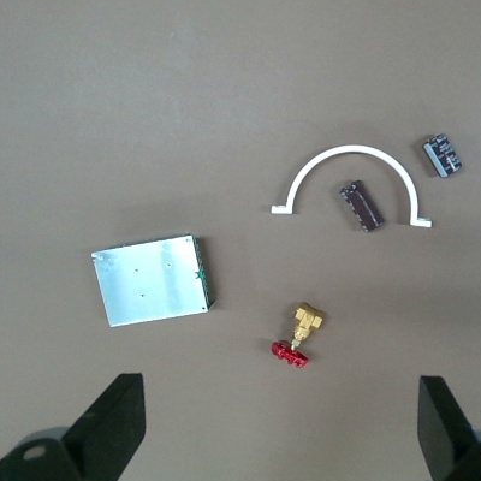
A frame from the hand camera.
(1) What lateral correction lines the TCP up with the white curved clip? In millimetres, please.
Solution: 61 to the right
(2) What is the vertical displacement of the white curved clip from the gripper axis in the gripper's frame? In millimetres, please.
Solution: 119 up
(3) What forward distance along the gripper's pointing direction separates the fingertips from the white curved clip? In millimetres, please. Number only.
Solution: 413
